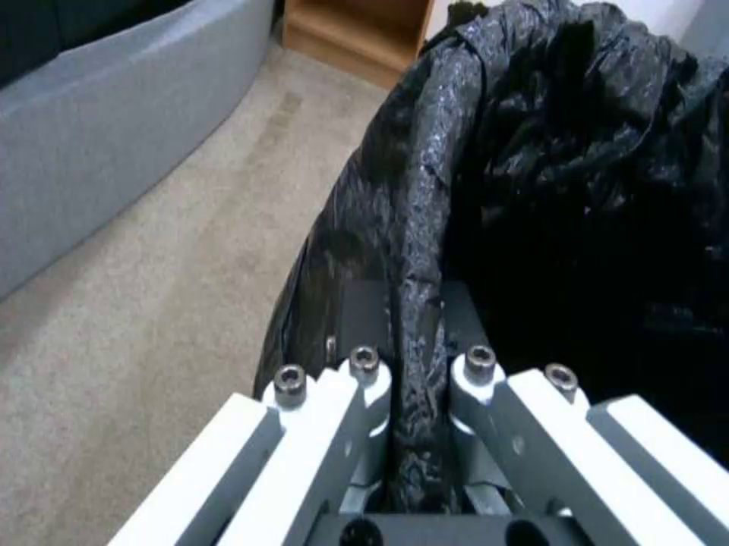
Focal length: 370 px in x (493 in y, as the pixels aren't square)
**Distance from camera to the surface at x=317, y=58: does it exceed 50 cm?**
yes

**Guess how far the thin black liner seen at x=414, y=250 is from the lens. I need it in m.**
0.104 m

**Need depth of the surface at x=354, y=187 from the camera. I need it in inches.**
5.4 in

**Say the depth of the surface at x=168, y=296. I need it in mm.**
521 mm

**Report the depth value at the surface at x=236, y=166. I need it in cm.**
71.9 cm

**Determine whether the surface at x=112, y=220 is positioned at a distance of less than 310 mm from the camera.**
no

